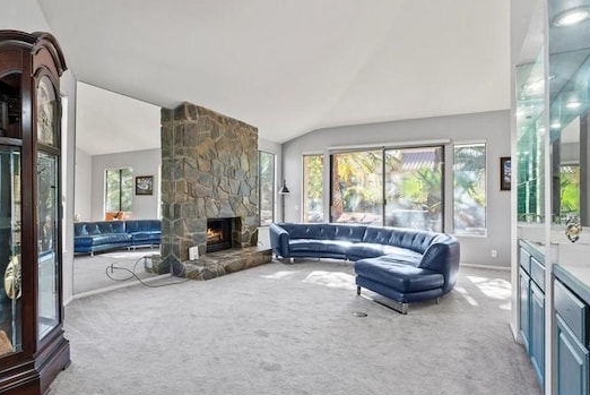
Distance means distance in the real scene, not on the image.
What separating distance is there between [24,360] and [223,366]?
1.17 meters

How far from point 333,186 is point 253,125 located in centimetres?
218

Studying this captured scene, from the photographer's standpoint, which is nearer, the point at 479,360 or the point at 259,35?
the point at 479,360

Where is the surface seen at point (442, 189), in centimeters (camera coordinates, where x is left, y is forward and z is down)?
(-272, 629, -15)

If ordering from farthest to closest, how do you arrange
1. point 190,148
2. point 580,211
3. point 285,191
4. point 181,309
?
point 285,191 → point 190,148 → point 181,309 → point 580,211

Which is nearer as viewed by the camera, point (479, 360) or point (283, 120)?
point (479, 360)

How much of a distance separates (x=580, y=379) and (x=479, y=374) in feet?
3.58

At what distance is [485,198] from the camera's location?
19.6 ft

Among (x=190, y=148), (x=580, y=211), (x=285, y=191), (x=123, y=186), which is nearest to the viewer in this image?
(x=580, y=211)

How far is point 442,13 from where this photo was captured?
393 cm

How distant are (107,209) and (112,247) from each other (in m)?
3.07

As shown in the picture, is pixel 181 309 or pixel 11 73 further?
pixel 181 309

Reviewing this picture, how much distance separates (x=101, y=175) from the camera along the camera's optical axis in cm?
1017

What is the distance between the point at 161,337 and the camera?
2.89 metres

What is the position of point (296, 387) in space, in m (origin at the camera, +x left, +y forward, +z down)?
(-0.01, 2.13, 1.18)

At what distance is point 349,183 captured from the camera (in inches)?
288

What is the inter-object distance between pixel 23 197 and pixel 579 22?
11.3ft

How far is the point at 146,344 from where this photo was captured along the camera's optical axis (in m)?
2.76

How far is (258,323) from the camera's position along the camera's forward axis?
127 inches

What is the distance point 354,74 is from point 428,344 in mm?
3992

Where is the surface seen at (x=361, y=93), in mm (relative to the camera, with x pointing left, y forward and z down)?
(-1132, 5829, -1780)

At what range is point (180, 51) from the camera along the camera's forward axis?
3850 mm

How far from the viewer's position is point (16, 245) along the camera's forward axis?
2.11 metres
